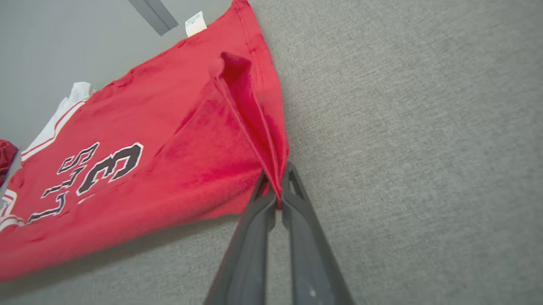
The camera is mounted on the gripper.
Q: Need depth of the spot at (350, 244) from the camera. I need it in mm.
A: roughly 111 millimeters
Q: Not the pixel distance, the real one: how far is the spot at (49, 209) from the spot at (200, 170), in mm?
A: roughly 187 millimeters
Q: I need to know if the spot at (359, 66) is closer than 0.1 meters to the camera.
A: no
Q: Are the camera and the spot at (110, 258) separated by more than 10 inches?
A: no
